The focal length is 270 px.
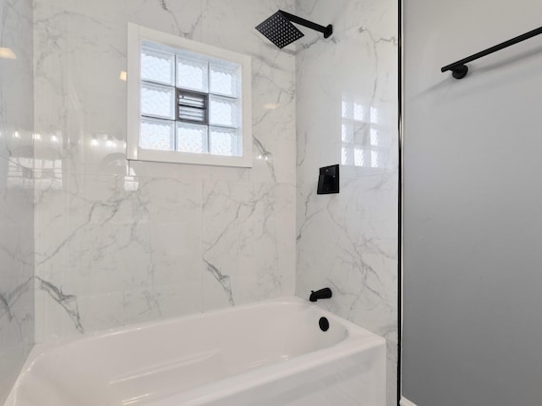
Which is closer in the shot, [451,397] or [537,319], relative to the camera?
[537,319]

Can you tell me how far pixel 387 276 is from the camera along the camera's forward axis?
4.43ft

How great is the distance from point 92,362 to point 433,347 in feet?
5.21

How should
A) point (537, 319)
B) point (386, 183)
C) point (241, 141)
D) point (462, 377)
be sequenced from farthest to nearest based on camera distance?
point (241, 141) → point (386, 183) → point (462, 377) → point (537, 319)

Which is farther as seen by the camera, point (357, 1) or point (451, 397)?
point (357, 1)

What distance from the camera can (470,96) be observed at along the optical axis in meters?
1.05

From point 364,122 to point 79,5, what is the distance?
5.23 feet

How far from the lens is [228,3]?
1.78m

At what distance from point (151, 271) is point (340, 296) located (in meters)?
1.10

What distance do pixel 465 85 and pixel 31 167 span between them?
6.18 ft

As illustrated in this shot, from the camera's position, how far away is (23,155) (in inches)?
44.2

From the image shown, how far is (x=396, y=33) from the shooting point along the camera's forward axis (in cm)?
132

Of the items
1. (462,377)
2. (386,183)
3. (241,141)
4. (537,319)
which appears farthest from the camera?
(241,141)

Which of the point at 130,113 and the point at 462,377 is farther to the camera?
the point at 130,113

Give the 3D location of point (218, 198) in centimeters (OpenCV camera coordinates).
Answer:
(-34, -3, 173)

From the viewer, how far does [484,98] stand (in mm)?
1010

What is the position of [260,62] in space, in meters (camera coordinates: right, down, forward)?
(-0.08, -0.98, 1.90)

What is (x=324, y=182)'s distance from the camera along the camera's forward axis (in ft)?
5.60

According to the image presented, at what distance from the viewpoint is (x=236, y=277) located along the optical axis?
1.80 meters

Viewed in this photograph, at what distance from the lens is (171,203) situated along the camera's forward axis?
1587mm

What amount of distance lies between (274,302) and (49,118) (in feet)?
5.49

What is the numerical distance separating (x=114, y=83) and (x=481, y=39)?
166 cm

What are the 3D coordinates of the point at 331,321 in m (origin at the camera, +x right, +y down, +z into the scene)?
(0.35, 0.70, 1.62)
